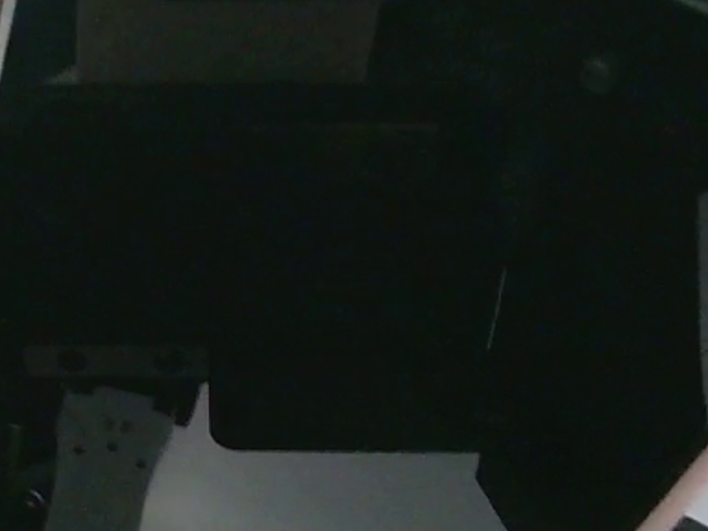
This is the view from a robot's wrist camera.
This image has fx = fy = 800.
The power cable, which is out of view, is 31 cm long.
Determine whether the spot at <368, 278> is located at a distance greater than 10 cm from the camera. Yes or no?
No.
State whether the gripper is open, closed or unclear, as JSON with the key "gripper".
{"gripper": "unclear"}
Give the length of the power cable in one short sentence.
The power cable is 31 cm long.
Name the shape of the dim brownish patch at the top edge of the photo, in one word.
Rectangular
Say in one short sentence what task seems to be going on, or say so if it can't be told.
It can't be told from this view what task is going on.
Less than 3.3 cm from the camera: is that where the spot at pixel <28, 121> is? Yes or no?
No.
In this picture, how far from the camera is the spot at pixel <664, 372>? Use centimetres. Answer in a sentence.
It's about 8.5 cm away.
